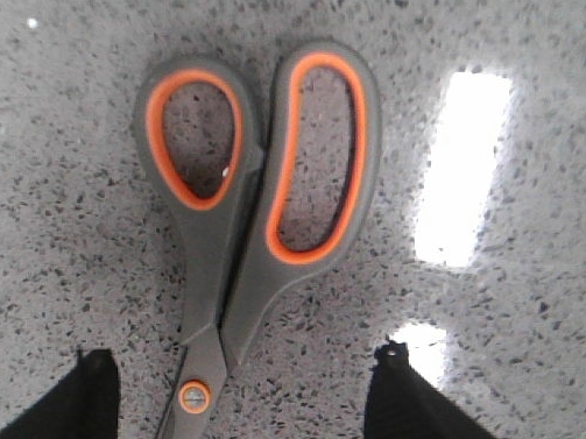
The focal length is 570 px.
**Question:** Report the distance the scissors at 240,264 lies ahead of the fingertips along the gripper's heading. [millimetres] Return JSON.
**Answer:** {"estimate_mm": 70}

